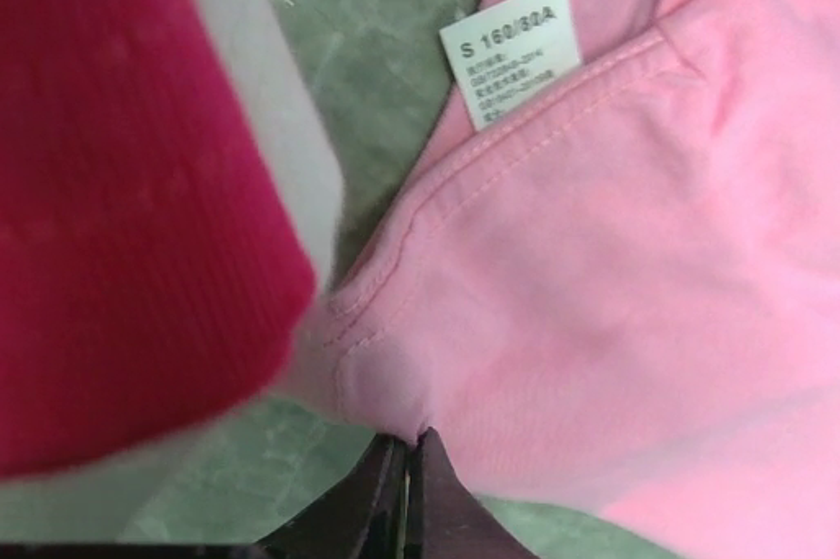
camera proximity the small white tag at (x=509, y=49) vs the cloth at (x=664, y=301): small white tag
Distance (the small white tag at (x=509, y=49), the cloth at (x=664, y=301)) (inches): 3.3
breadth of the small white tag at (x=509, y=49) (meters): 0.021
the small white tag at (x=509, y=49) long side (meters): 0.030
